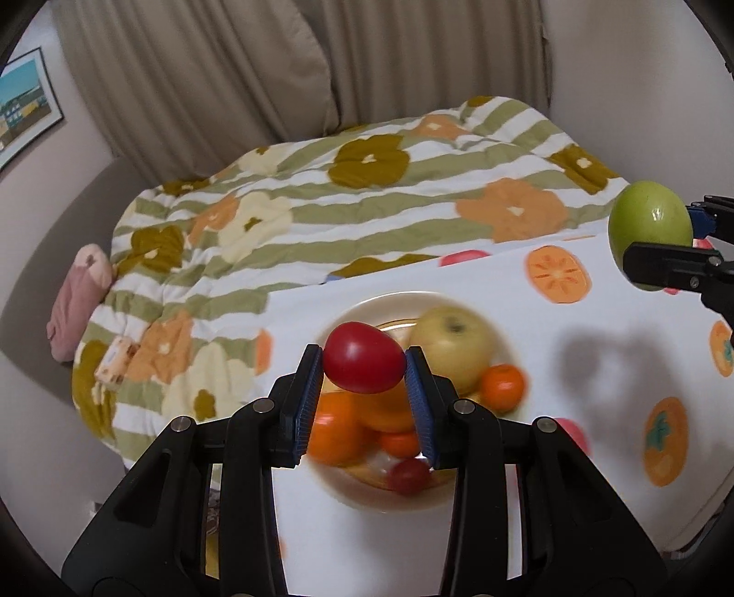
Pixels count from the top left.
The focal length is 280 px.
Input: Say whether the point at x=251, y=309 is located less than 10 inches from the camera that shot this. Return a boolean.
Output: false
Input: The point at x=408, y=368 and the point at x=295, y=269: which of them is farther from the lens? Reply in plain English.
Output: That's the point at x=295, y=269.
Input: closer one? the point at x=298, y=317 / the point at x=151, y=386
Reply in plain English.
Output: The point at x=298, y=317, I think.
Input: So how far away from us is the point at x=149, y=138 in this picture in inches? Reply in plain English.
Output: The camera is 36.7 inches from the point at x=149, y=138.
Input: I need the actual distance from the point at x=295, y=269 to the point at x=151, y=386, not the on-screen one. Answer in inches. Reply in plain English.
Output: Around 18.1 inches.
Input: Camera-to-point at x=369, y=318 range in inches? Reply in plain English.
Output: Estimated at 10.5 inches.
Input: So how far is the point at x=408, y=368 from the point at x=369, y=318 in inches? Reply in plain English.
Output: 6.2 inches or so.
